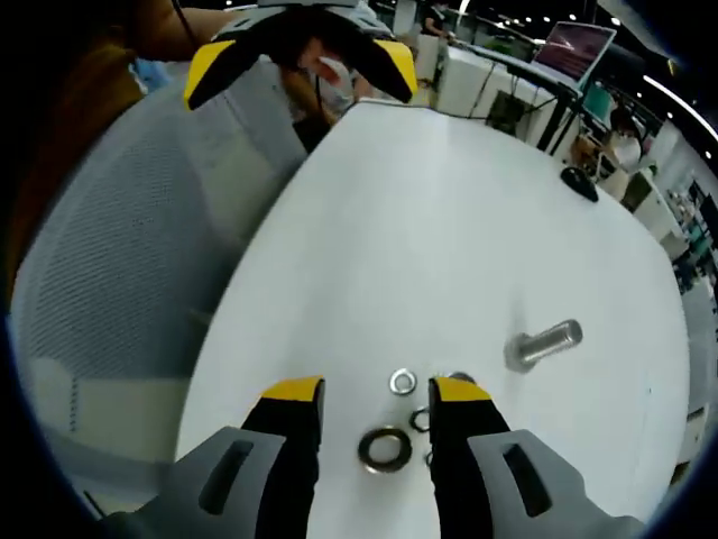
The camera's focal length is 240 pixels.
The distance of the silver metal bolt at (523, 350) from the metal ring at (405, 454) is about 11.3 centimetres.
